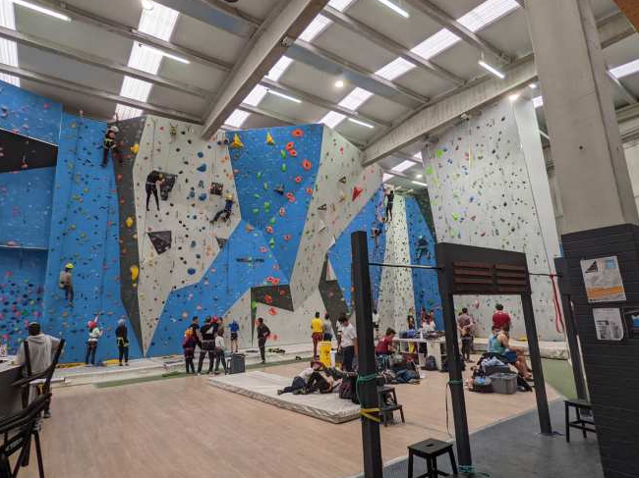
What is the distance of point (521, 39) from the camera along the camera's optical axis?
10317 mm

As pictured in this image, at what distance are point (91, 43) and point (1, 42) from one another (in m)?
2.10

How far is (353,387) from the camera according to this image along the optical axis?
5821 millimetres

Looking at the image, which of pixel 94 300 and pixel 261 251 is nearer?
pixel 94 300

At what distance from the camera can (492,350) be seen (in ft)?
23.3

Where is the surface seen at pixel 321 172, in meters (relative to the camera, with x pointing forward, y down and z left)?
(14.22, -2.56, -0.06)

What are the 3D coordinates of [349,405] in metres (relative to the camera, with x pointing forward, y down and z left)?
(5.42, 2.45, -0.43)

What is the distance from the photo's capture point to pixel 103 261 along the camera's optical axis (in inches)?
390

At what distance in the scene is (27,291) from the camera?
922cm

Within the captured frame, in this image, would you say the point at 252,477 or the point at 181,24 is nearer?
the point at 252,477

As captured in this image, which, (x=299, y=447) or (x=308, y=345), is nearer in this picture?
(x=299, y=447)

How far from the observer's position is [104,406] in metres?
5.87

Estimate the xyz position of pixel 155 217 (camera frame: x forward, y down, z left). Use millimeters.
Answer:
(10802, -644, 4911)

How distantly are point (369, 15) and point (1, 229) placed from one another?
1060 centimetres

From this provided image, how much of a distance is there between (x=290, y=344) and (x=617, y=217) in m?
11.0

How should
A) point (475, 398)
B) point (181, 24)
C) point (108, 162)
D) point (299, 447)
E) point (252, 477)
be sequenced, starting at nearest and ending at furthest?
point (252, 477), point (299, 447), point (475, 398), point (181, 24), point (108, 162)

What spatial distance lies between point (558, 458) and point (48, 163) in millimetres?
12206

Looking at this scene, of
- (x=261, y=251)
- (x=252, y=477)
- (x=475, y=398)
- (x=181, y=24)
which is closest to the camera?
(x=252, y=477)

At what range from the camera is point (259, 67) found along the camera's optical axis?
9069 mm

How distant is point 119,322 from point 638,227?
10307 millimetres

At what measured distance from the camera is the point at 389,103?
13.3 metres

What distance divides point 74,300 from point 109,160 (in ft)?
13.4

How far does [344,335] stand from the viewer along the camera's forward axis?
23.5 ft
